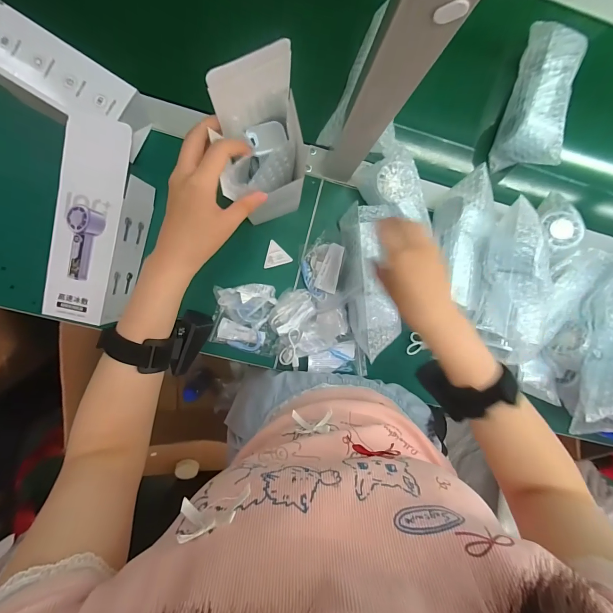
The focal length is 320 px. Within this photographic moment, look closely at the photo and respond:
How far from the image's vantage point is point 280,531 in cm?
18.1

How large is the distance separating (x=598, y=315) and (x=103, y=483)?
605mm

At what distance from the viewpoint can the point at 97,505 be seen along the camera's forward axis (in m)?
0.252

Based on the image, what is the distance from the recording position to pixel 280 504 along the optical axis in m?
0.194

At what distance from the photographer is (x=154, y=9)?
76.9 centimetres

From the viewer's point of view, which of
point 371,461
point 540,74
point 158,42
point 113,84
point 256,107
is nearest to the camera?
point 371,461

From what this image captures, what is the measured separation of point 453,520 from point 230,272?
400 millimetres

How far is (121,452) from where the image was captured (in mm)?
283

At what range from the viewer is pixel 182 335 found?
339 millimetres

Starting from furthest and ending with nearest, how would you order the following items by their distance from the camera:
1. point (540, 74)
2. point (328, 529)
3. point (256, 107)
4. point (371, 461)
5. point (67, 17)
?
point (67, 17) > point (540, 74) > point (256, 107) > point (371, 461) > point (328, 529)

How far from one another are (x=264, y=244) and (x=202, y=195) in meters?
0.217

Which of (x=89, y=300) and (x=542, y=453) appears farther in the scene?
(x=89, y=300)

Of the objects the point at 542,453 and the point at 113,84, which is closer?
the point at 542,453

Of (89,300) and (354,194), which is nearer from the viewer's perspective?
(89,300)

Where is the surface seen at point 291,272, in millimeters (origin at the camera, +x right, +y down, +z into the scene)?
(-23, -52, 495)

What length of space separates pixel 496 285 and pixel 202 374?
3.280ft

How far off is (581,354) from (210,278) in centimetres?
52.7

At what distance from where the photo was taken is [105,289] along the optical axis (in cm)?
40.8

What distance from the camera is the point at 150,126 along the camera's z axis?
45.3 centimetres

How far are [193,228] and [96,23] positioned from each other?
0.827 metres

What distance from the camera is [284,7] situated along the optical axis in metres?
0.831

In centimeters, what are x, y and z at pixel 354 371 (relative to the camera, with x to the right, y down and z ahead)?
(7.5, 10.1, 50.0)

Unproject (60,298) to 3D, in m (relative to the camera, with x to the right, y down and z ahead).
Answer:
(-0.306, -0.010, 0.402)
